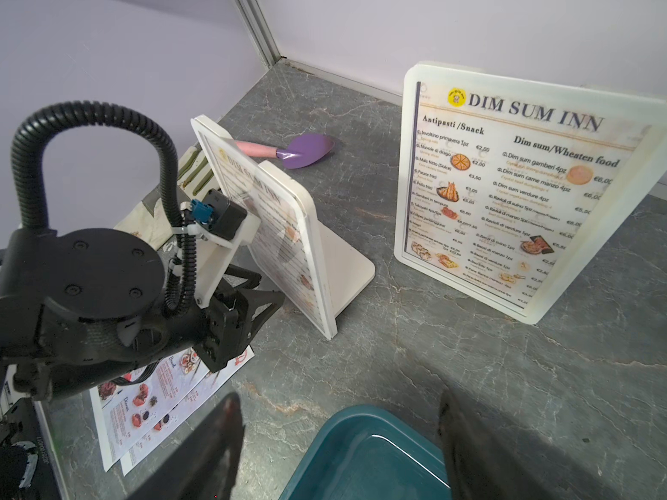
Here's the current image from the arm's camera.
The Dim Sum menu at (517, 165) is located 8.1 in from the end effector's fingertips.
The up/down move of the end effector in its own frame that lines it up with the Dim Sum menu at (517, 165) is 1.7 in up.
